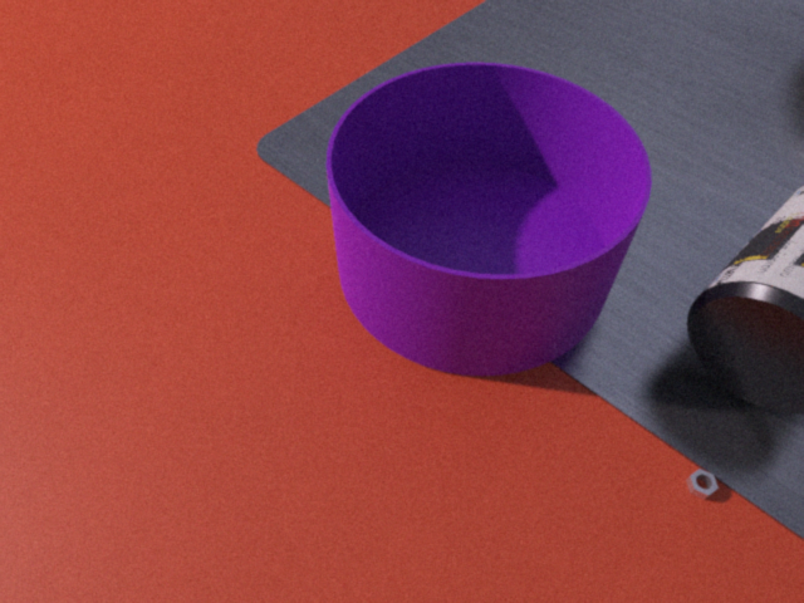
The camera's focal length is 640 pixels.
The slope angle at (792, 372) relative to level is 90°.
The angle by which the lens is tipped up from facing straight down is 37°.
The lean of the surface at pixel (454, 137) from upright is 0°.
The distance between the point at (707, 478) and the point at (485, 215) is 16.3 centimetres.
